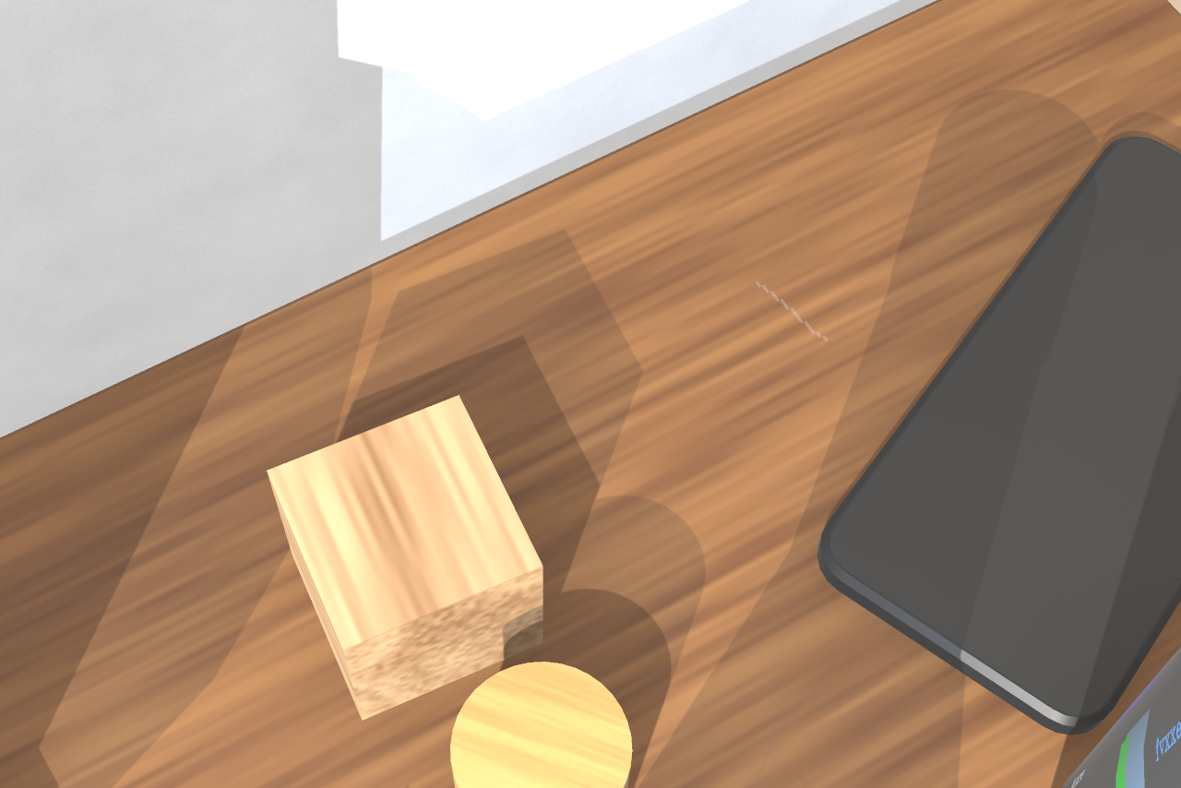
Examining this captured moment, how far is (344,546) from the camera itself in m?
0.34

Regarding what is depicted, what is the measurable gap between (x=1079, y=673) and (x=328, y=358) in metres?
0.18

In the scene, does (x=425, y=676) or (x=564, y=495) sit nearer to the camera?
(x=425, y=676)

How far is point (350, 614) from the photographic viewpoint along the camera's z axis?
1.102ft

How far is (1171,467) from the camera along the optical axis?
1.281ft

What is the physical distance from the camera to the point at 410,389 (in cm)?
40.5

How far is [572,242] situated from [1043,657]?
0.14m

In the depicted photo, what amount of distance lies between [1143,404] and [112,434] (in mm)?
226

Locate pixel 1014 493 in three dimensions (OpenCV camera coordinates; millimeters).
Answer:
(90, 21, 387)

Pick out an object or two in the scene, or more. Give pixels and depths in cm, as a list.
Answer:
- phone (1043, 464): 39.0 cm

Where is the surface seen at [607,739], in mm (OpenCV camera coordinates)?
(3, 64, 334)

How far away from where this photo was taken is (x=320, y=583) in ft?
1.11

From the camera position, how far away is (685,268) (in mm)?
422

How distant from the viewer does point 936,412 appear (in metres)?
0.40

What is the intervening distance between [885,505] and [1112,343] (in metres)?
0.07

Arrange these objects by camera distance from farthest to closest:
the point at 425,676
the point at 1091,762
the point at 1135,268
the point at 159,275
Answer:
the point at 159,275 > the point at 1135,268 > the point at 425,676 > the point at 1091,762

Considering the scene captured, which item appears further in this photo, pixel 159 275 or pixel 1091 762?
pixel 159 275

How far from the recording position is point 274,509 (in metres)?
0.39
